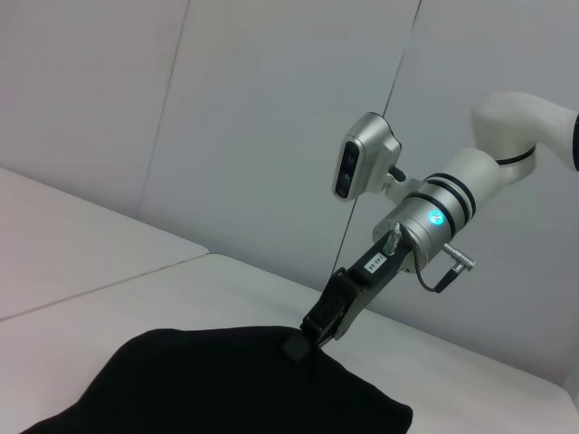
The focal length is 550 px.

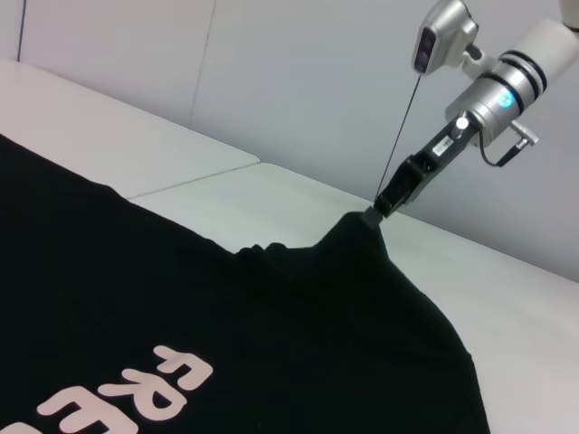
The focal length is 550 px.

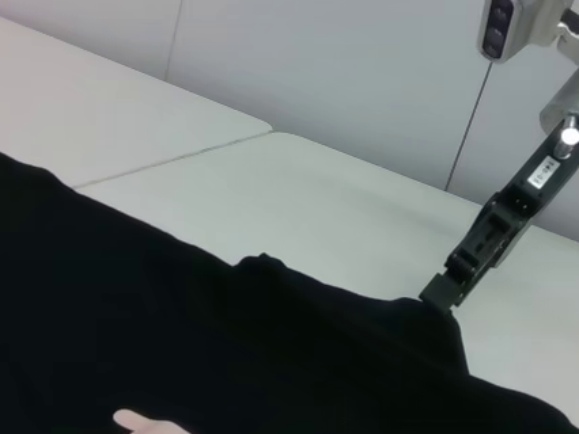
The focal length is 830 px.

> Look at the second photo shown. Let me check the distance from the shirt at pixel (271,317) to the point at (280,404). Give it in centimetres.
10.1 cm
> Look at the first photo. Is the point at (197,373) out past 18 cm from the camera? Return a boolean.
True
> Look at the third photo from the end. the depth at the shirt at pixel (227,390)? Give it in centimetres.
43.6 cm
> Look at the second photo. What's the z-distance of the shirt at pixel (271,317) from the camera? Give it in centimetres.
45.7 cm
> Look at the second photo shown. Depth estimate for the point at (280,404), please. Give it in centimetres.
36.5 cm
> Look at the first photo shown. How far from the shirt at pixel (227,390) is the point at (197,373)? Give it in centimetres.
2.7 cm
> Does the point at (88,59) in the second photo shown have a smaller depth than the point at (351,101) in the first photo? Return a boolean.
False
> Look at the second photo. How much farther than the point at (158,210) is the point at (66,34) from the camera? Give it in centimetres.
41.5 cm
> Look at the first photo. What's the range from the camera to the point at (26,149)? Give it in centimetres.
101.2 cm
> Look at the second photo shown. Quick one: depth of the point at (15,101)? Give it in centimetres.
82.1 cm
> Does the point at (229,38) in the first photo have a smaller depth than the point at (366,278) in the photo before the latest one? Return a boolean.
False
